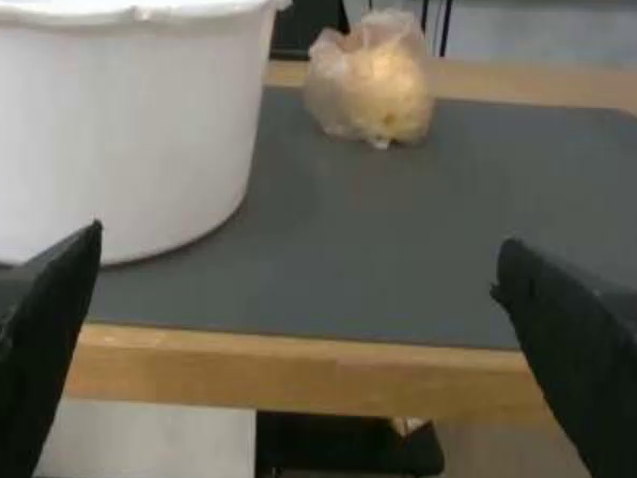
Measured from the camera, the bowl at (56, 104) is 208 millimetres away.
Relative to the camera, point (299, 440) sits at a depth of 1280 millimetres.
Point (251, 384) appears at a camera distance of 231 millimetres.
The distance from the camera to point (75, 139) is 218 millimetres.
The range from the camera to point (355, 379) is 234 millimetres.
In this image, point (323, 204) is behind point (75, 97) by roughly 135 millimetres.
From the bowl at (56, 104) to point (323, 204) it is 179 millimetres.
